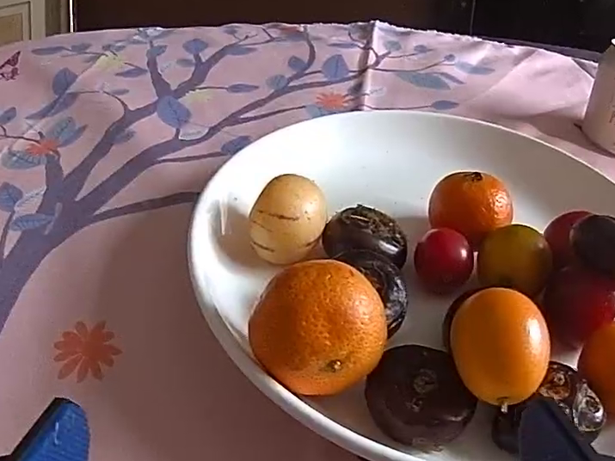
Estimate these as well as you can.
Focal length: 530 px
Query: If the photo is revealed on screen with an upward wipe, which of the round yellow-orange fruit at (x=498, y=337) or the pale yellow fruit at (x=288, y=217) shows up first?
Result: the round yellow-orange fruit
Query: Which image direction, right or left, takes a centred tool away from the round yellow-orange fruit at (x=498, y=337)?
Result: left
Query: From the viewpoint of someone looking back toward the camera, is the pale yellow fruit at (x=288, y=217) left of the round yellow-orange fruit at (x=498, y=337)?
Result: no
